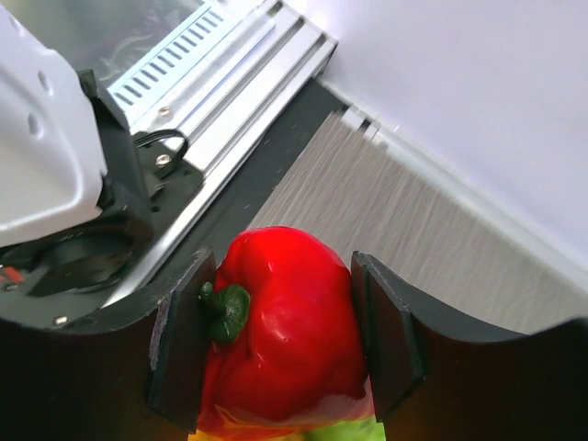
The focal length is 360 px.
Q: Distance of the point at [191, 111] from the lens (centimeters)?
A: around 32.3 cm
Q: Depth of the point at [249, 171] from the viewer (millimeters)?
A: around 331 mm
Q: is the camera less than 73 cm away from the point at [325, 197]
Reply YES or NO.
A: YES
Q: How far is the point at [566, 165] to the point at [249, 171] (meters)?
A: around 0.314 m
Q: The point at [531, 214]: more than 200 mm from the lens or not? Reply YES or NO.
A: YES
